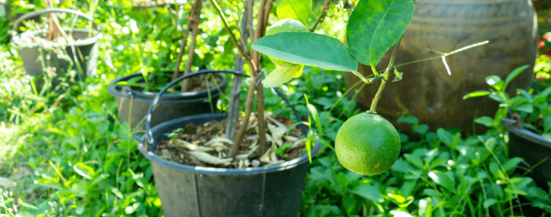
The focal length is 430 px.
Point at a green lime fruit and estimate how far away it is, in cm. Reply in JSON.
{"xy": [367, 144], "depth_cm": 34.3}
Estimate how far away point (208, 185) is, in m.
0.78
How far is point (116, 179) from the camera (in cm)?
107.7
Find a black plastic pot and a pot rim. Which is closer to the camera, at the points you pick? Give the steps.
Black plastic pot: pixel (164, 104), depth ≈ 120.8 cm
Pot rim: pixel (220, 170), depth ≈ 75.3 cm
Compare the depths: 75.3 < 120.8
Answer: pot rim
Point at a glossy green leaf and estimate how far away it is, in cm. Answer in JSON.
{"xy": [308, 50], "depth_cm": 34.4}
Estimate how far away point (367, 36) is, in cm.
34.8
